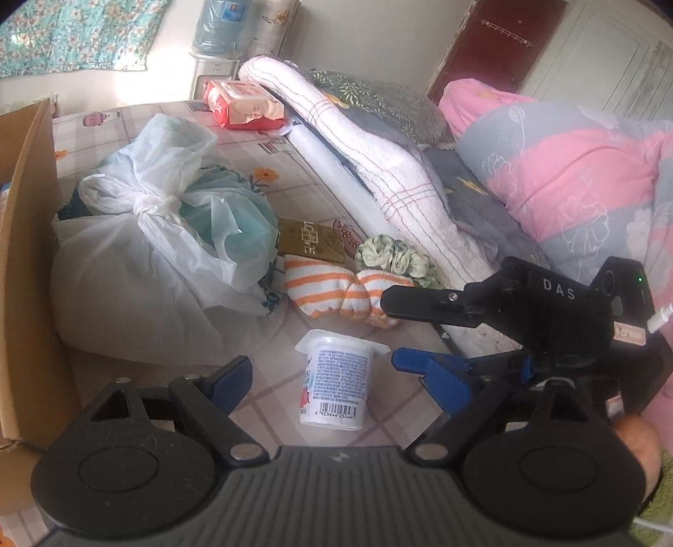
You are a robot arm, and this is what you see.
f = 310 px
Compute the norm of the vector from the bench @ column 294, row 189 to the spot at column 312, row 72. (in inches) Roughly 14.2in.
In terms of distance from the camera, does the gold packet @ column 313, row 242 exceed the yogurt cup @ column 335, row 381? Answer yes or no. yes
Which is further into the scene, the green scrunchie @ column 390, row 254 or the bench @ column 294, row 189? The bench, by depth.
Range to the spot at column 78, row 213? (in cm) 17.5cm, roughly.
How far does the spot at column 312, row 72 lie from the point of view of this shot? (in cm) 55.7cm or so.
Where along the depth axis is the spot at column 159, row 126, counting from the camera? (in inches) Somewhere near 8.4in.
